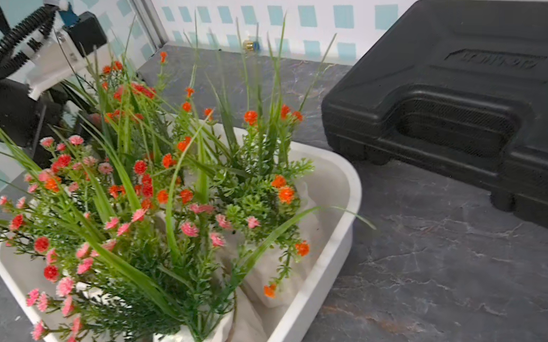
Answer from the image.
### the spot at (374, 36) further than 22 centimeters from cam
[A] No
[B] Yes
[B] Yes

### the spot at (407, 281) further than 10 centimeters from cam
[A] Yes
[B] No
[A] Yes

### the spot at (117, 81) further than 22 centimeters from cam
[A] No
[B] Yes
[B] Yes

